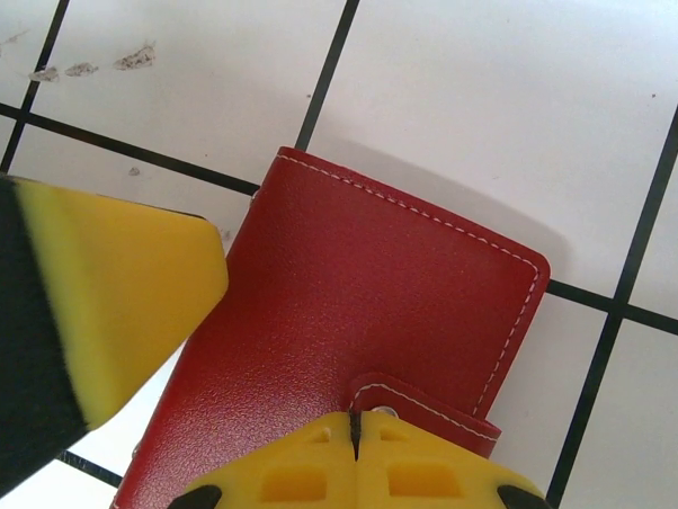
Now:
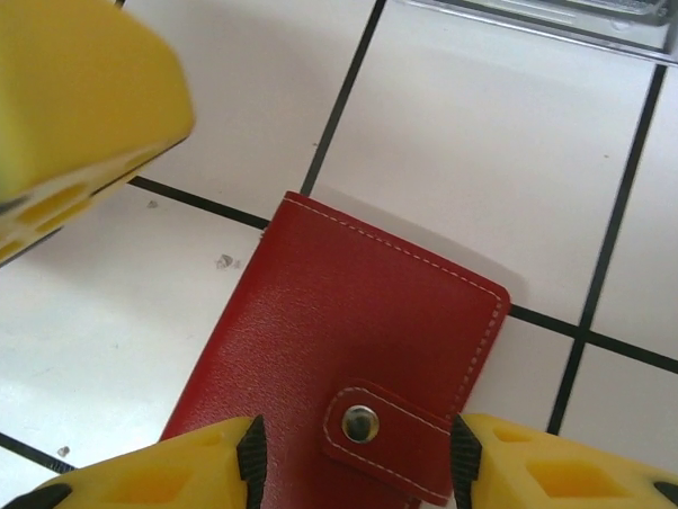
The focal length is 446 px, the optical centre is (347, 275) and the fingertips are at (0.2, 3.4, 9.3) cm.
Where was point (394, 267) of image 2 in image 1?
[412, 233]
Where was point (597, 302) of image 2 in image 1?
[638, 270]
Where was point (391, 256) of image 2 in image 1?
[408, 219]
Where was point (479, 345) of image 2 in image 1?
[513, 325]
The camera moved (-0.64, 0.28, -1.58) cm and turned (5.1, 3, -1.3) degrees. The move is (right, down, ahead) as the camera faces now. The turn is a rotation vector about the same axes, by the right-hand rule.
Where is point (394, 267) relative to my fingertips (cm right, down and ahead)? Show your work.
Match in image 1: (412, 233)
Lens distortion: small
With the camera's turn undone = (412, 233) rotated by (-5.1, -3, 1.3) degrees = (389, 274)
Parallax in y = 274 - 267 = 7 px, too small to triangulate
Depth by eye ≈ 12.7 cm
Right of the camera = (x - centre x) · depth / focal length = (394 - 347) · 12.7 / 446 = 1.3 cm
Down from the camera = (y - centre y) · depth / focal length = (267 - 275) · 12.7 / 446 = -0.2 cm
Offset = (right, down, depth) - fingertips = (1.3, -0.2, 12.7) - (0.2, 3.4, 9.3) = (1.1, -3.6, 3.4) cm
Between the fingers? no
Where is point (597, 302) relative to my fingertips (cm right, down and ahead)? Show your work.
Match in image 1: (638, 270)
Lens distortion: small
With the camera's turn undone = (638, 270) rotated by (-5.1, -3, 1.3) degrees = (606, 315)
Parallax in y = 315 - 302 = 13 px
Pixels from centre = 315 - 275 = 40 px
Depth = (focal length · move down - pixels from centre · move ahead) / parallax = (446 · 0.28 - 40 · (-1.58)) / 13 = (124.88 - (-63.2)) / 13 = 188.08 / 13 = 14.5 cm
Right of the camera = (x - centre x) · depth / focal length = (597 - 347) · 14.5 / 446 = 8.1 cm
Down from the camera = (y - centre y) · depth / focal length = (302 - 275) · 14.5 / 446 = 0.9 cm
Offset = (right, down, depth) - fingertips = (8.1, 0.9, 14.5) - (0.2, 3.4, 9.3) = (7.9, -2.5, 5.2) cm
Between the fingers? no
